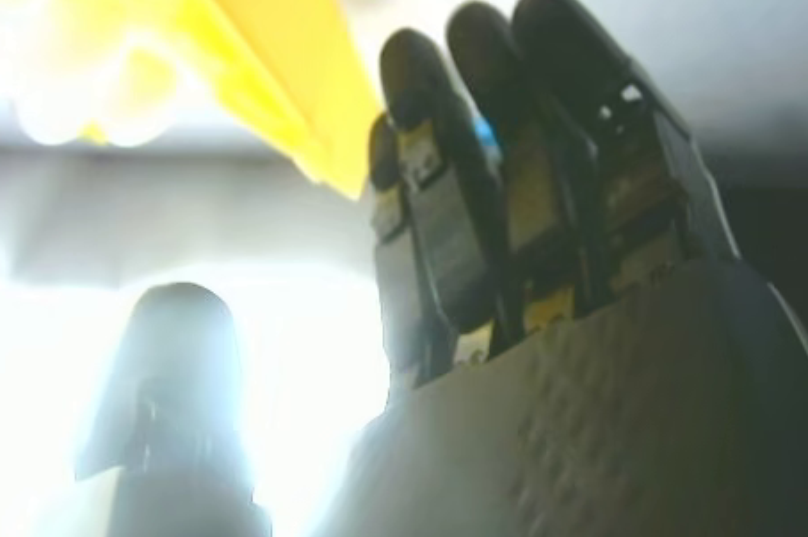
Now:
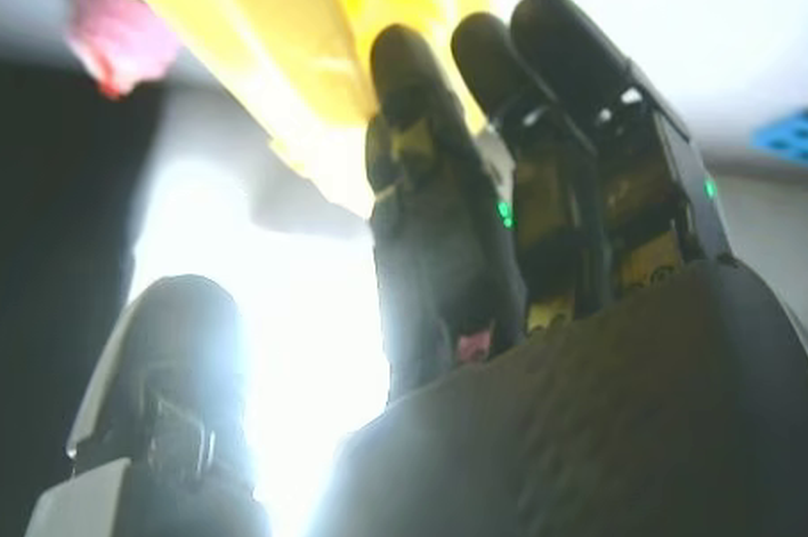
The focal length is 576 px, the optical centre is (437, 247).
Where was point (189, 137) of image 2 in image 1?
out of view
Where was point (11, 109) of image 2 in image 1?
out of view
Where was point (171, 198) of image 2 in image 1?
out of view
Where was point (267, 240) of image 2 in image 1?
[34, 295]
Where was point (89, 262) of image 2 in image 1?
out of view
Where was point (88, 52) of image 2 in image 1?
out of view
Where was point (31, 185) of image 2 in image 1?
out of view
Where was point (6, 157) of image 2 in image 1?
out of view
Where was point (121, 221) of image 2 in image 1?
out of view
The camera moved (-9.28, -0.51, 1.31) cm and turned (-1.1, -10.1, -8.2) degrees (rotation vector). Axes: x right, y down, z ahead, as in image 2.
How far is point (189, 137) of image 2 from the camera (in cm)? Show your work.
Same point in image 1: out of view, so can't triangulate
Depth ≈ 53.8 cm
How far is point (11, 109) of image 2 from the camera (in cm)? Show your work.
Same point in image 1: out of view, so can't triangulate
Depth ≈ 61.6 cm
